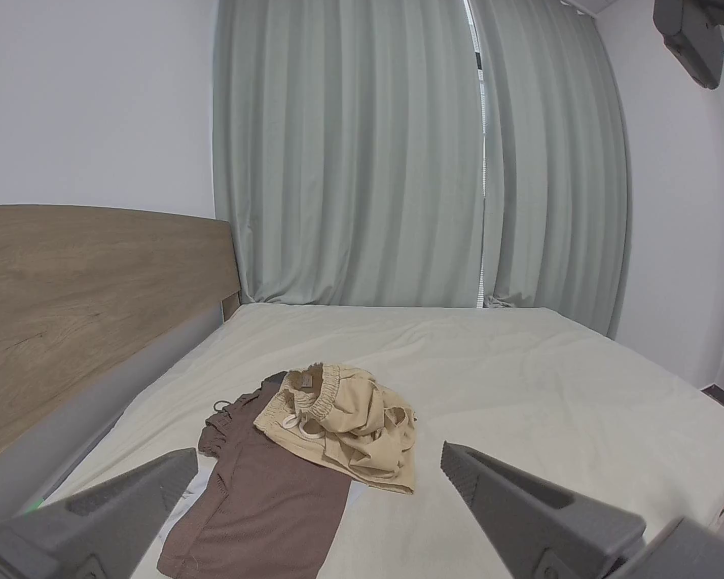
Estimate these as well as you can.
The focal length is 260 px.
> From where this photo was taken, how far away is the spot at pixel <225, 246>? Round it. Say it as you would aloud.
One hundred twenty-one centimetres.
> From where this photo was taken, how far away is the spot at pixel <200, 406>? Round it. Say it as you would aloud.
Forty-seven centimetres.
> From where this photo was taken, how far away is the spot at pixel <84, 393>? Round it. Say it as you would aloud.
Thirty-six centimetres.
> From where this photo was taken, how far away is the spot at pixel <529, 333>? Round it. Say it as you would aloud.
One hundred thirteen centimetres.
